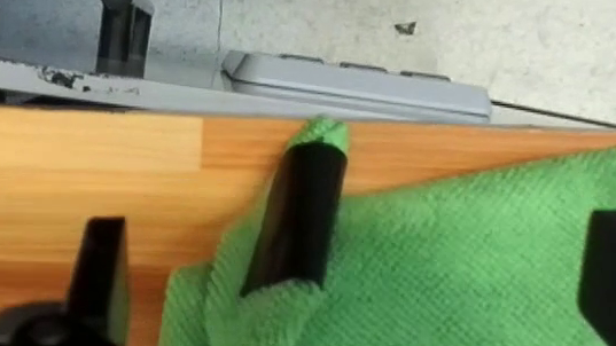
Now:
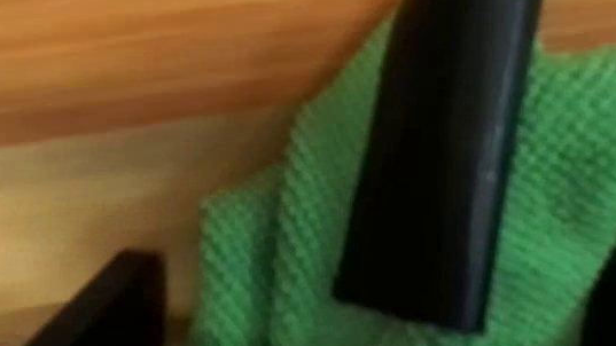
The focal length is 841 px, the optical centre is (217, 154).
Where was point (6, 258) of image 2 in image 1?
out of view
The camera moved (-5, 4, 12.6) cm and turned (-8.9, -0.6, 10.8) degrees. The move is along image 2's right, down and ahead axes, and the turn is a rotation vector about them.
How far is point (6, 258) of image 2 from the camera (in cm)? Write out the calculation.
In image 1: out of view, so can't triangulate
Depth ≈ 14.7 cm
